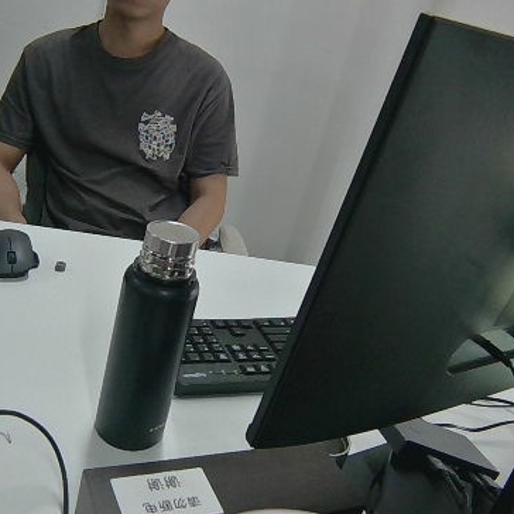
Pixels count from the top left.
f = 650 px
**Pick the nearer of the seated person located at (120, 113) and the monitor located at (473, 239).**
monitor

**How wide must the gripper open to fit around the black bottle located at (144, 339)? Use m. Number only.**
0.066

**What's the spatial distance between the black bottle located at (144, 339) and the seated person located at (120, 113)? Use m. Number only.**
0.865

